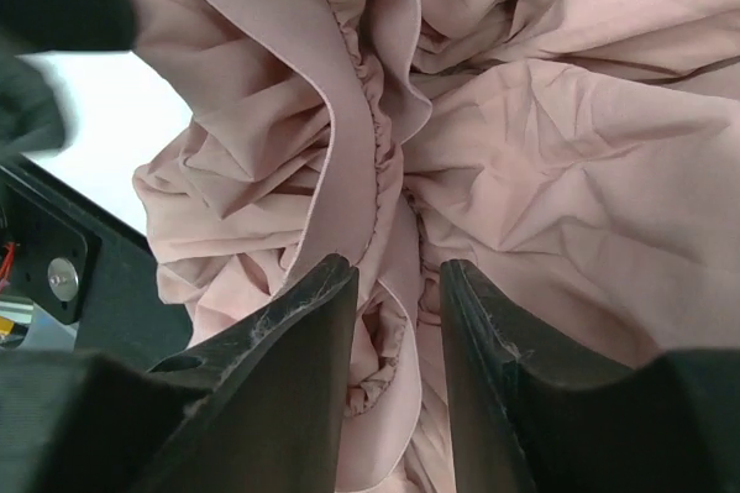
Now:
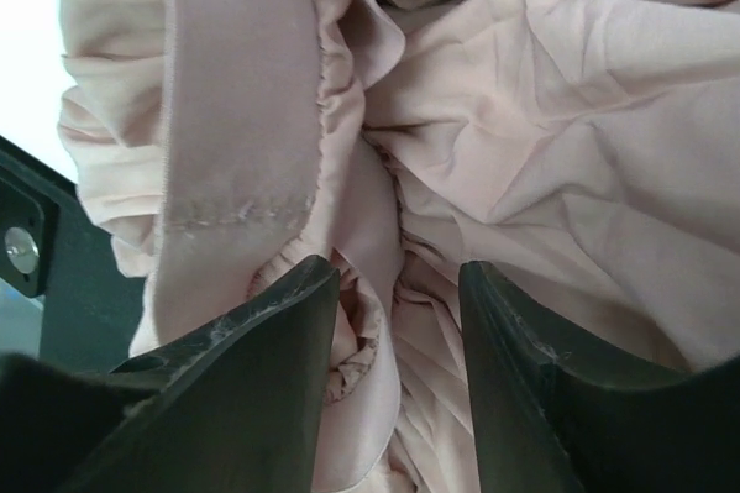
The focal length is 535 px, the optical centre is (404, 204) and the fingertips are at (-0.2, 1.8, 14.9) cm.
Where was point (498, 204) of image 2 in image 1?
[508, 235]
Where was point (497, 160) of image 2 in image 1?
[507, 199]
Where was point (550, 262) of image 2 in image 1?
[550, 282]
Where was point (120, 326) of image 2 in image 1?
[150, 351]
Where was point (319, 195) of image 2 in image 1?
[374, 238]
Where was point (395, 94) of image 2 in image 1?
[421, 146]
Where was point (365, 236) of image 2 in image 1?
[395, 260]
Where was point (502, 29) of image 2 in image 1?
[511, 95]
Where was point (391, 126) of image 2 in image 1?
[416, 172]
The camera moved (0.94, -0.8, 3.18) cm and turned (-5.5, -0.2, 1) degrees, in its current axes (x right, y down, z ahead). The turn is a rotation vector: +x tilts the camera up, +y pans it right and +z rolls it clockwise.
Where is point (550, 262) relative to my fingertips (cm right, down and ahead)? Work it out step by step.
Match in image 1: (550, 282)
Lens distortion: small
Without the rotation = (550, 282) rotated by (5.5, 0.2, -1) degrees = (552, 228)
Disparity in y = 228 − 262 = -34 px
Pixels from centre = 228 − 204 = 24 px
Depth = (focal length × move down − pixels from centre × move ahead) ÷ disparity = (535 × (-0.8) − 24 × 3.18) ÷ (-34) = (-428 − 76.32) ÷ (-34) = -504.32 ÷ (-34) = 14.8 cm
Right of the camera = (x − centre x) × depth ÷ focal length = (550 − 404) × 14.8 ÷ 535 = 4.0 cm
Down from the camera = (y − centre y) × depth ÷ focal length = (262 − 204) × 14.8 ÷ 535 = 1.6 cm
Offset = (right, down, depth) − fingertips = (4.0, 1.6, 14.8) − (-0.2, 1.8, 14.9) = (4.2, -0.2, -0.1) cm
Would closing now pinch that exact spot? maybe
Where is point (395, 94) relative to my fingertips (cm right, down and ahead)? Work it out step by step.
Match in image 1: (421, 146)
Lens distortion: small
Without the rotation = (421, 146) rotated by (5.5, 0.2, -1) degrees = (422, 93)
Disparity in x = 422 − 395 = 27 px
Pixels from centre = 422 − 404 = 18 px
Depth = (focal length × move right − pixels from centre × move ahead) ÷ disparity = (535 × 0.94 − 18 × 3.18) ÷ 27 = (502.9 − 57.24) ÷ 27 = 445.66 ÷ 27 = 16.5 cm
Right of the camera = (x − centre x) × depth ÷ focal length = (395 − 404) × 16.5 ÷ 535 = -0.3 cm
Down from the camera = (y − centre y) × depth ÷ focal length = (94 − 204) × 16.5 ÷ 535 = -3.4 cm
Offset = (right, down, depth) − fingertips = (-0.3, -3.4, 16.5) − (-0.2, 1.8, 14.9) = (-0.1, -5.2, 1.6) cm
Would closing now pinch that exact spot? no
